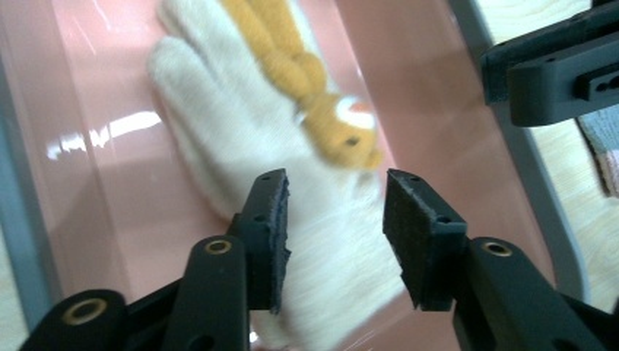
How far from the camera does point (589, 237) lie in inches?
12.32

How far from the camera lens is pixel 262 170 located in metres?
0.13

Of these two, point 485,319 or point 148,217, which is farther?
point 148,217

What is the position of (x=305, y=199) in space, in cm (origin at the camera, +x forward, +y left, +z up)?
(14.0, 0.2, -1.1)

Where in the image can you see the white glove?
(292,212)

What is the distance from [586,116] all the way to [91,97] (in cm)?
45.9

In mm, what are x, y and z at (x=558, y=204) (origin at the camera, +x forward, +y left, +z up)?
(148, -117, -13)

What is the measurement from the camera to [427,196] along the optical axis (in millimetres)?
84

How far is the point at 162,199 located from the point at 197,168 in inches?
1.27

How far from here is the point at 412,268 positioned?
83mm

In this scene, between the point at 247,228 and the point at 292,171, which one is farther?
the point at 292,171

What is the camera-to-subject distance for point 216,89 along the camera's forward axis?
0.472 ft

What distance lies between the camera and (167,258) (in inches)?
6.18

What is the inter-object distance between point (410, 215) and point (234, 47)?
121mm

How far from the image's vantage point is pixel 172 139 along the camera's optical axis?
169 mm

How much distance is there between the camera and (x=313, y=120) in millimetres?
145

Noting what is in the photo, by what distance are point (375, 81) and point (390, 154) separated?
2.06 inches

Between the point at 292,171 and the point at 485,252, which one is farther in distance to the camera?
the point at 292,171
